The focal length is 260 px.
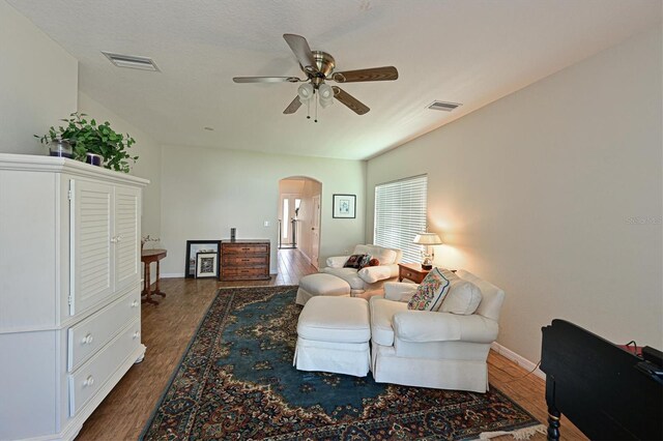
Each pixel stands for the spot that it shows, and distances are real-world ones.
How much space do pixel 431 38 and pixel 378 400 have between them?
273 cm

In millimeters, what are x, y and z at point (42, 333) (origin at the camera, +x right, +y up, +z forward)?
(-1598, -628, 1428)

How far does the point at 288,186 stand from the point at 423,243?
7.21 metres

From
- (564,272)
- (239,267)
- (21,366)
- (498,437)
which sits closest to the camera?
(21,366)

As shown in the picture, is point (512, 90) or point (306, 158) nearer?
point (512, 90)

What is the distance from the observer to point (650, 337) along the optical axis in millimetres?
1729

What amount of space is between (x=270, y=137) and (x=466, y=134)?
305cm

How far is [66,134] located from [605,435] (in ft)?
10.8

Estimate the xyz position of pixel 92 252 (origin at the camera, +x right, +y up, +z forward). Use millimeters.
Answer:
(-1563, -207, 1688)

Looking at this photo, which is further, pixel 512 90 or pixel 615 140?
pixel 512 90

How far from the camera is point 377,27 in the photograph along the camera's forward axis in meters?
1.77

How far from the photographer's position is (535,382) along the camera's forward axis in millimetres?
2291

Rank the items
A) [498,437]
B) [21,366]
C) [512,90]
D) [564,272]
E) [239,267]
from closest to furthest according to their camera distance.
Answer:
1. [21,366]
2. [498,437]
3. [564,272]
4. [512,90]
5. [239,267]

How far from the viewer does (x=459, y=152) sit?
3438 mm

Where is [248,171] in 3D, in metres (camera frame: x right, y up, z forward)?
(-1.87, 1.10, 5.77)

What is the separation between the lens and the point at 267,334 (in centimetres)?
299

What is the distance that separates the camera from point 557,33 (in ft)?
5.89

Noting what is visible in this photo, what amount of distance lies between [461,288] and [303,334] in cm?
142

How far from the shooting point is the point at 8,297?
4.51ft

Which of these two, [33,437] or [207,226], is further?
[207,226]

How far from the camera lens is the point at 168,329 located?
3.08m

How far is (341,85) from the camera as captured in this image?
8.84 ft

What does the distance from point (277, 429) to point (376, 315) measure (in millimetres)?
1142
